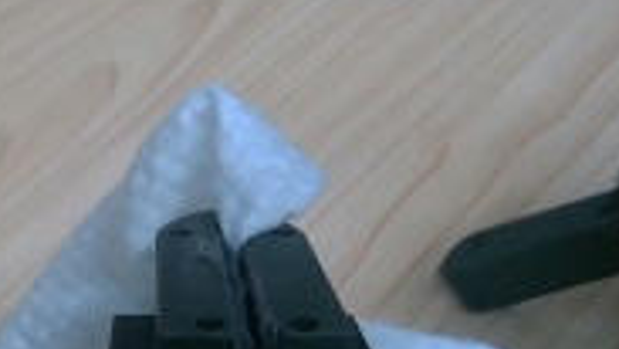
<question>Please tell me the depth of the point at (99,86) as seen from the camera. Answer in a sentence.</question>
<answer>I'd estimate 223 millimeters.</answer>
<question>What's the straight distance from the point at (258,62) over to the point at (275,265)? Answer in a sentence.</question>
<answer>I get 156 millimeters.</answer>
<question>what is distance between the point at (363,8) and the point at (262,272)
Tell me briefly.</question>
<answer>Estimated: 191 millimeters.</answer>
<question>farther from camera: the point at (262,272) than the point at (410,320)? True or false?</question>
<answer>False.</answer>
